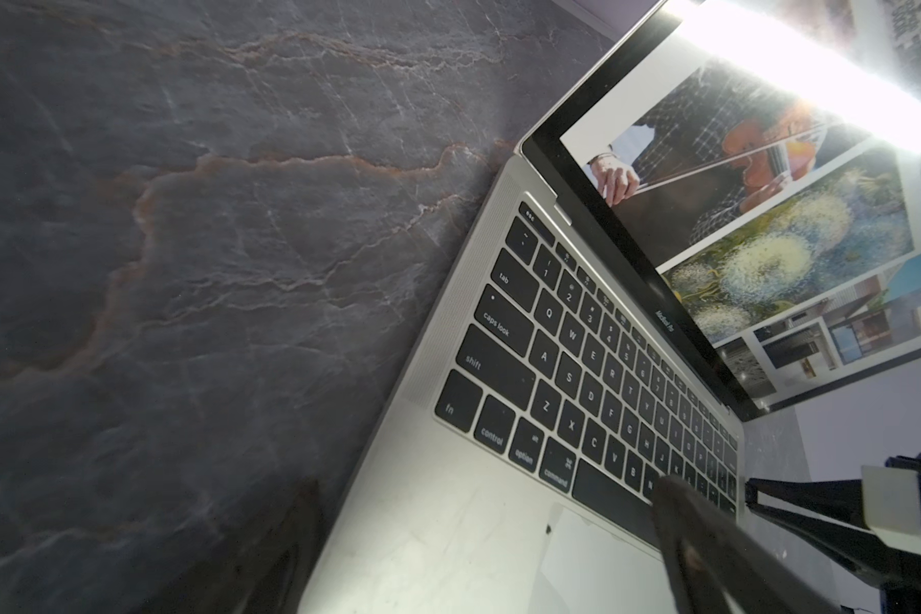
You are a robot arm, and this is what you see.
the laptop depth along approach from the jaw tips (centimetres): 6.9
the laptop left/right of gripper: right
